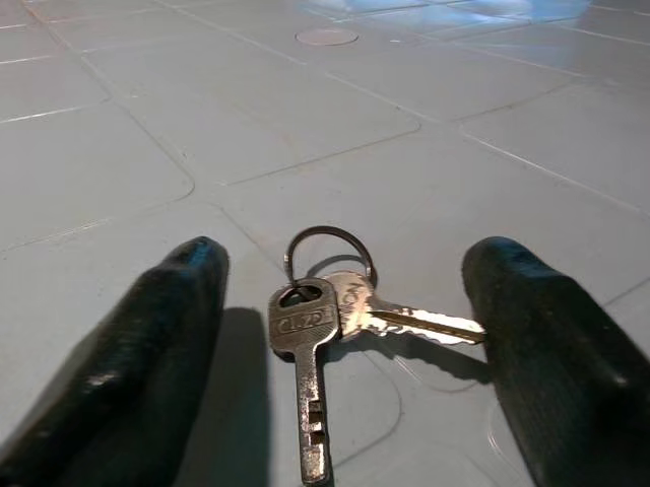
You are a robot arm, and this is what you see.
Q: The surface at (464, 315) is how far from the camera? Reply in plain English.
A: Somewhere near 10.7 centimetres.
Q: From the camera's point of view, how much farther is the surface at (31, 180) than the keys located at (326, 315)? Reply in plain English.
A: Close to 6.6 centimetres.
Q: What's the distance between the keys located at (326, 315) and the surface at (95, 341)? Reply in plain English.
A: Approximately 5.4 centimetres.
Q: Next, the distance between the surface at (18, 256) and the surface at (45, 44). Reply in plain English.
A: That's roughly 28.1 centimetres.
